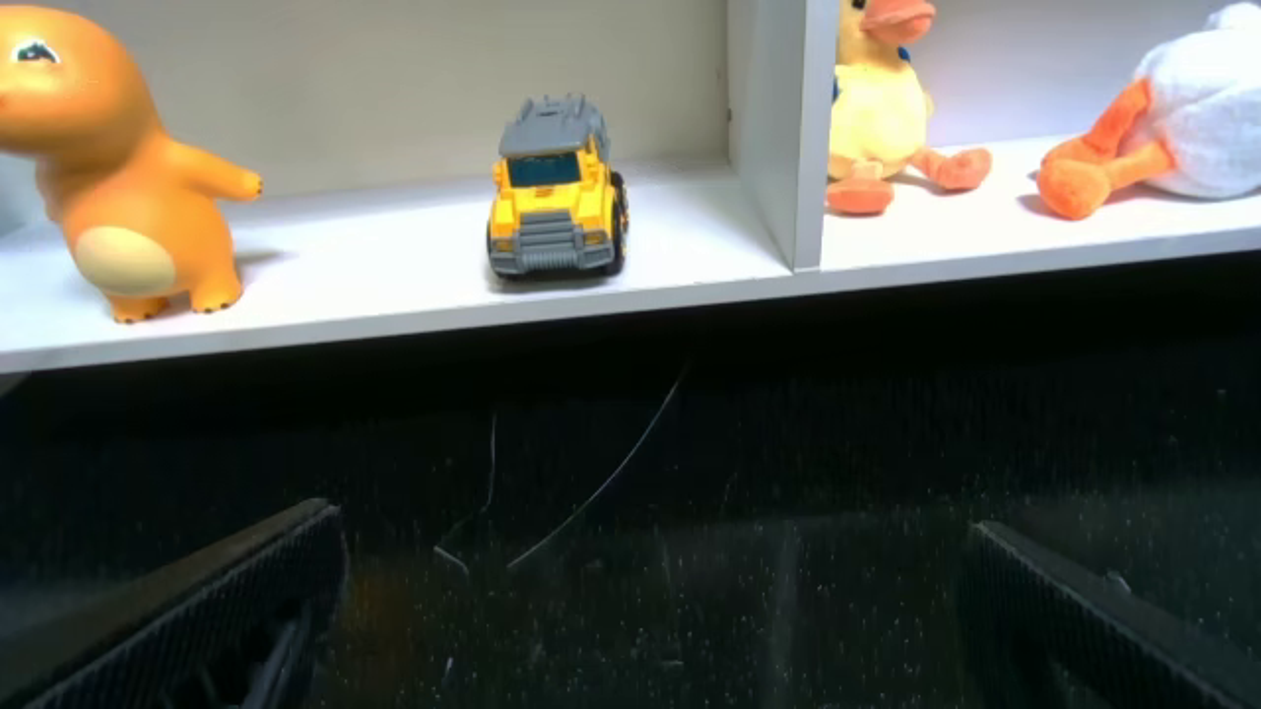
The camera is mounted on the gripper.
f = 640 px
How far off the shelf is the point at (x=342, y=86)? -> 0.068 meters
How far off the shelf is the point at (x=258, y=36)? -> 0.103 meters
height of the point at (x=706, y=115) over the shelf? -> 0.023 meters
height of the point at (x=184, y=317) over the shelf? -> 0.000 meters
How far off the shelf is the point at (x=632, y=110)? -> 0.032 meters
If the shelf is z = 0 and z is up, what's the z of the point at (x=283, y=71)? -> 0.082 meters
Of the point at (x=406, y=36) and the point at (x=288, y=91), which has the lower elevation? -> The point at (x=288, y=91)
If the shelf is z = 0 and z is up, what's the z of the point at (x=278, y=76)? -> 0.079 meters
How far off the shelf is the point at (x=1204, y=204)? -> 0.000 meters
